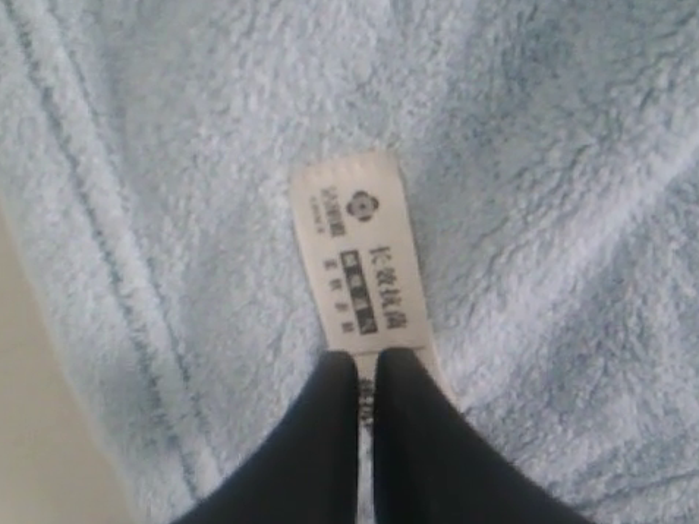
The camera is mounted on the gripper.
How far does the white label near (x=359, y=256) lie from the point of view of this shot?
1: 13.2 cm
2: 22.5 cm
1
Estimate the camera's range to the spot at (x=455, y=135).
1: 22.4 cm
2: 6.9 cm
3: 12.5 cm
4: 40.2 cm
3
Can you tell how far the spot at (x=348, y=85) is from the camera?
1: 57.0 cm
2: 34.2 cm
3: 20.5 cm
4: 12.3 cm
4
Camera distance of the spot at (x=365, y=189)?
1: 8.2 cm
2: 32.0 cm
3: 12.9 cm
4: 20.3 cm
3
The spot at (x=380, y=414) or the spot at (x=583, y=489), which one's closer?
1: the spot at (x=583, y=489)
2: the spot at (x=380, y=414)
2
